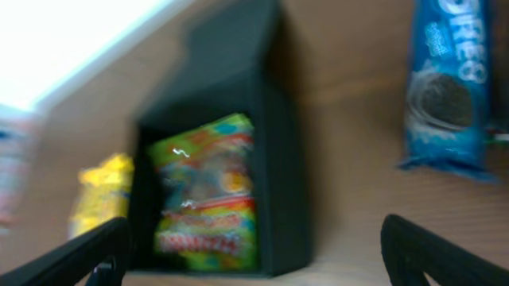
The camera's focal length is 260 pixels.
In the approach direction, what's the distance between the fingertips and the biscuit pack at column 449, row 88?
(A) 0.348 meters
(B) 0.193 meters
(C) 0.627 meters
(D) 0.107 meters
(D) 0.107 meters

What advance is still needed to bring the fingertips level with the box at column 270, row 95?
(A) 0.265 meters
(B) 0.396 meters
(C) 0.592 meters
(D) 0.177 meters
(D) 0.177 meters

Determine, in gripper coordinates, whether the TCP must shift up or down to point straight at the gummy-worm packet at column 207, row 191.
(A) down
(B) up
(A) down

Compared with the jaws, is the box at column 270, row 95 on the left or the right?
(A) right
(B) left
(A) right

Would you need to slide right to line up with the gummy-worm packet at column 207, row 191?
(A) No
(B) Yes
(A) No

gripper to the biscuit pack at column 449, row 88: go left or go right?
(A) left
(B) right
(B) right

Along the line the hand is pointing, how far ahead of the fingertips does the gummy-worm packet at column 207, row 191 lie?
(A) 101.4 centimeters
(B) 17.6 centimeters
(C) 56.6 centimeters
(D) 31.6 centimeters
(B) 17.6 centimeters

